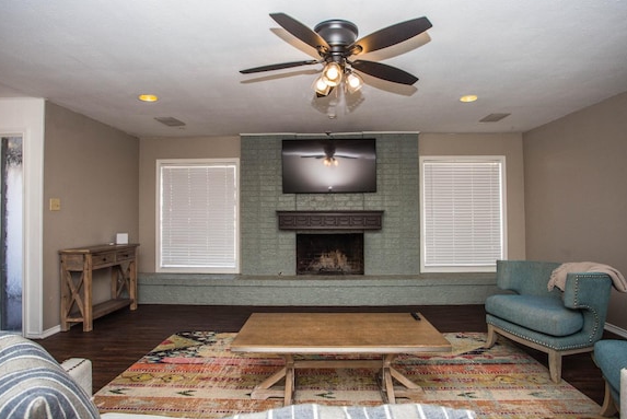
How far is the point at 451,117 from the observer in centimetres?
439

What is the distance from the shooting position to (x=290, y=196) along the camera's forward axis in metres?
5.20

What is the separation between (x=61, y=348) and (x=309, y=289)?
8.93 ft

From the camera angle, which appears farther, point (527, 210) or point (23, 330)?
point (527, 210)

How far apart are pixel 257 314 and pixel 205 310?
6.89 feet

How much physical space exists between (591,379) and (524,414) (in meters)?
0.87

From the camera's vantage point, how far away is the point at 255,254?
519 cm

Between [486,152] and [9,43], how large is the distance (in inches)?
214

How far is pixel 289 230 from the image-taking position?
5137 millimetres

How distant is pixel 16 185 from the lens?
379 centimetres

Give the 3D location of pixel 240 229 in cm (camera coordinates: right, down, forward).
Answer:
(-108, 29, 529)

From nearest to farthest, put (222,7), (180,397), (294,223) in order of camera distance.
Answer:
(222,7) → (180,397) → (294,223)

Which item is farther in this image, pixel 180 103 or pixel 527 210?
pixel 527 210

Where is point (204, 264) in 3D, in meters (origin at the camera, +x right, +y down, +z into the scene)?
(-1.65, 0.83, 5.42)

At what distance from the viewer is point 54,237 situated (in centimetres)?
382

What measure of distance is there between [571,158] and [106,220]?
5.85 m

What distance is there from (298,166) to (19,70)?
3130mm

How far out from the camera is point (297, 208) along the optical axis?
17.0ft

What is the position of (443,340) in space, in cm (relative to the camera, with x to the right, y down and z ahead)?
(79, 80, 216)

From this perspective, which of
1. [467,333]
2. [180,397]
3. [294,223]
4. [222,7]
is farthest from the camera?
[294,223]

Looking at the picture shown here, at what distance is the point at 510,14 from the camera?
2094 mm

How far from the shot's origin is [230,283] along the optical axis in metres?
4.87

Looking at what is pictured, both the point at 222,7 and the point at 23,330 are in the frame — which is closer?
the point at 222,7
